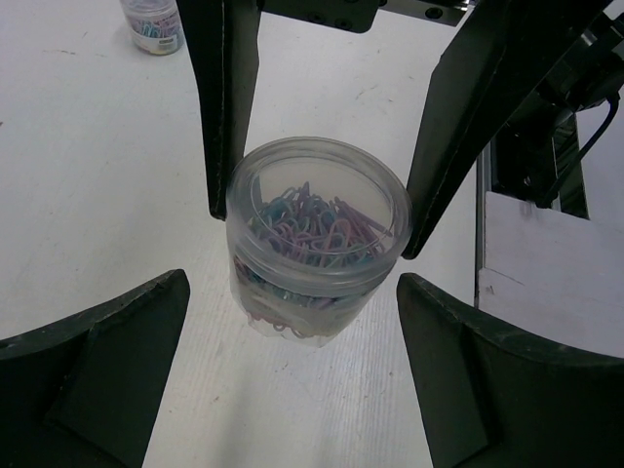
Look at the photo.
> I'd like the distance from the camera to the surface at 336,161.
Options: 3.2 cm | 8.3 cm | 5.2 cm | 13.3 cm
13.3 cm
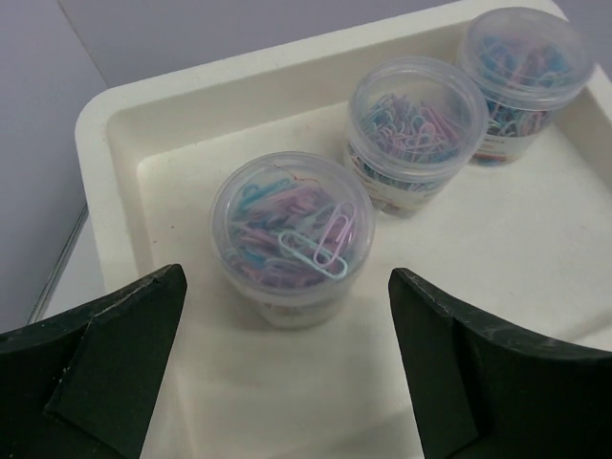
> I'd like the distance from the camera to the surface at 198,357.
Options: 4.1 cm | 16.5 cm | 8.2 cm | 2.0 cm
16.5 cm
